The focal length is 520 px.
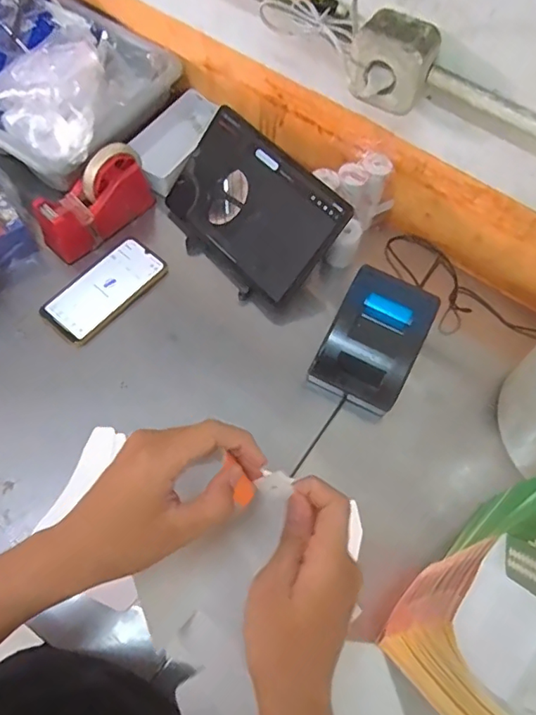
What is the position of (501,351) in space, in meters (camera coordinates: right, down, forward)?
(0.318, -0.008, 0.713)

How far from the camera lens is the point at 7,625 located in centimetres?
32.5

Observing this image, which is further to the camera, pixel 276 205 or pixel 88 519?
pixel 276 205

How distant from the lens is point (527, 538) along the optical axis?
455 mm

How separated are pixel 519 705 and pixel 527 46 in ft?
1.98

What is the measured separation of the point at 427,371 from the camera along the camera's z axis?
78.9 centimetres

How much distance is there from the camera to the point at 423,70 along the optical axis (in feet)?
1.81

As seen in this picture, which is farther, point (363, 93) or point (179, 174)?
point (179, 174)

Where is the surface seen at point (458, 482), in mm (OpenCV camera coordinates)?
(280, 184, 769)

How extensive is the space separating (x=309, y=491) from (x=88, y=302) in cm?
47.2

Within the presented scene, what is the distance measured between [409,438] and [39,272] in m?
0.61

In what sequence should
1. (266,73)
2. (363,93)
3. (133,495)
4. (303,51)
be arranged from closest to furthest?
(133,495) → (363,93) → (303,51) → (266,73)

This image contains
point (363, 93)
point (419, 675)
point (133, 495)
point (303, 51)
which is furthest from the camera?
point (303, 51)

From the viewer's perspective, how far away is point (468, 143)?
0.61m

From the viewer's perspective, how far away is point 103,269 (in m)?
0.73

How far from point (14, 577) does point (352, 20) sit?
0.60m

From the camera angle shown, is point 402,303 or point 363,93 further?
point 402,303

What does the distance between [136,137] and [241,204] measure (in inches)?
8.56

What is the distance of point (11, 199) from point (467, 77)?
0.60m

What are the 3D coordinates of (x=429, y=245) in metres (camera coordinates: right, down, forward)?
(0.243, -0.169, 0.787)

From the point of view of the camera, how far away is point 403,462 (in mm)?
827

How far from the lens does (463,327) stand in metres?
0.74

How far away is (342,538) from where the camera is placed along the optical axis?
1.103ft
